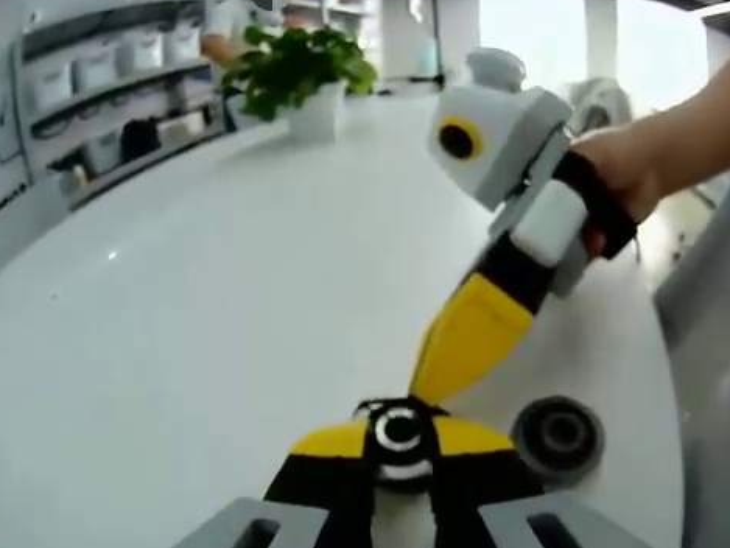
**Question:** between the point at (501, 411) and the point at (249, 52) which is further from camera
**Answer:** point at (249, 52)

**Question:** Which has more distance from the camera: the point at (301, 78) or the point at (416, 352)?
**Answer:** point at (301, 78)

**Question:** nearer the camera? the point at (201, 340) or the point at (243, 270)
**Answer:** point at (201, 340)

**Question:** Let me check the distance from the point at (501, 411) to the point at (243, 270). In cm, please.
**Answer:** 22.8

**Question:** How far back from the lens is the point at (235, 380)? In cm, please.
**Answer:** 17.4

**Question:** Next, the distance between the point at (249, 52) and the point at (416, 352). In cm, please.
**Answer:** 76.4

